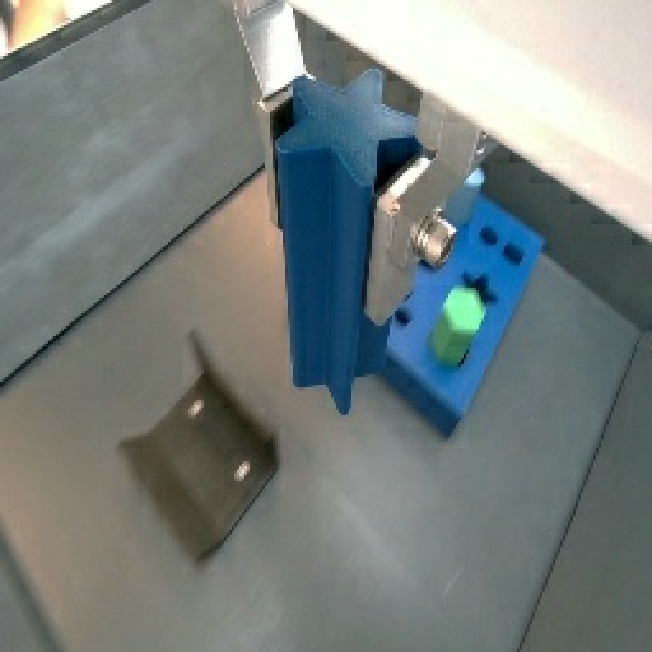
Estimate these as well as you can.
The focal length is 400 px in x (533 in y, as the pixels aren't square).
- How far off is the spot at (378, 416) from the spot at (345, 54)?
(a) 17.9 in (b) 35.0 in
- (a) 17.9 in
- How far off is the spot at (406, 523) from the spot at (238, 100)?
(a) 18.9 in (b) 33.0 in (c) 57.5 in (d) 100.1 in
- (a) 18.9 in
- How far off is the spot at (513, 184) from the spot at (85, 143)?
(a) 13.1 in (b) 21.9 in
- (b) 21.9 in
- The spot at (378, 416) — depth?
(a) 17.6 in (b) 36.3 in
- (a) 17.6 in
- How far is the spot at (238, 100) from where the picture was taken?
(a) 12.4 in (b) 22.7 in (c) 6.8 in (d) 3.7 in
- (b) 22.7 in
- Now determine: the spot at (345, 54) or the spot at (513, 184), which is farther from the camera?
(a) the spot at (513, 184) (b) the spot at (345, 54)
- (b) the spot at (345, 54)
